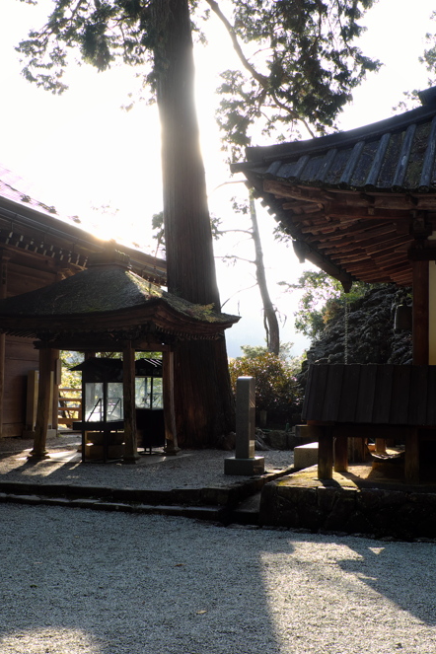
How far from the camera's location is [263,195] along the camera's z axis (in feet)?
20.3

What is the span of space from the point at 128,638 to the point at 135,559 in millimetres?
1693

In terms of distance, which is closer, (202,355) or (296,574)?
(296,574)

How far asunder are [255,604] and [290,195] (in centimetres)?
348

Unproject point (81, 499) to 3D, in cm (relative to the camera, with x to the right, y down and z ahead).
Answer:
(-149, 188, 718)

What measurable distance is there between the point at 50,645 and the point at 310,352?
45.7 feet

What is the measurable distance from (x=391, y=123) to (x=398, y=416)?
9.71 feet

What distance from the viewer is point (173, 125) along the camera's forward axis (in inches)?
489

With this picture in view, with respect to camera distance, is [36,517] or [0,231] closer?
[36,517]

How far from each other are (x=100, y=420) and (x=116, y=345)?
3.77 ft

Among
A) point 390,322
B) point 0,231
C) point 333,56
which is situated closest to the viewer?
point 0,231

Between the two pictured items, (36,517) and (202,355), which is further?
(202,355)

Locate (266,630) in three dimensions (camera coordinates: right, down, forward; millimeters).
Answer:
(257, 1605, 3494)

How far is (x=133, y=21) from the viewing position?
478 inches

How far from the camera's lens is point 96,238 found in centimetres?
1274

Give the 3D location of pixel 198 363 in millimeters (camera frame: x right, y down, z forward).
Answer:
(-355, 669, 12108)

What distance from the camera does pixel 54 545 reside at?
548cm

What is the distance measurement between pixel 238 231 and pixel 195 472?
20.4 m

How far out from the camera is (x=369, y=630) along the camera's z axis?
3.51m

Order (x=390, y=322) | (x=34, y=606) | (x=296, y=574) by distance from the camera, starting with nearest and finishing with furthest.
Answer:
(x=34, y=606), (x=296, y=574), (x=390, y=322)

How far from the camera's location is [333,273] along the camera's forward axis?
30.7ft

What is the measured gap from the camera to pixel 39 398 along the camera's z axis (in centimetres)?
940

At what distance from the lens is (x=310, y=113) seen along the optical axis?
13.7m
